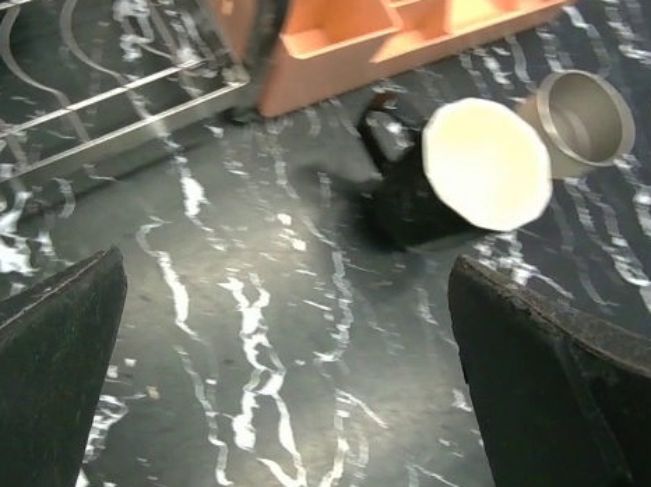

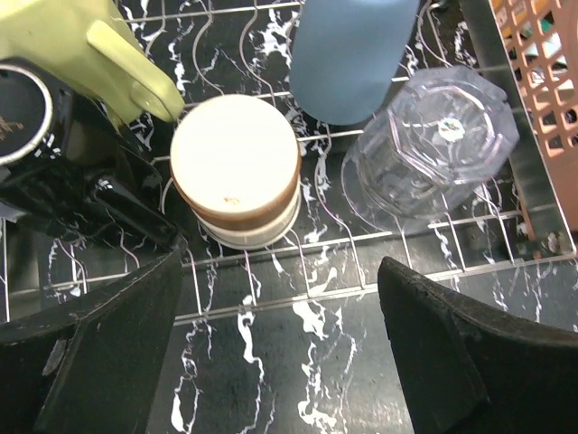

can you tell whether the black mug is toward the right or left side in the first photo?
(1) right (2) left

1

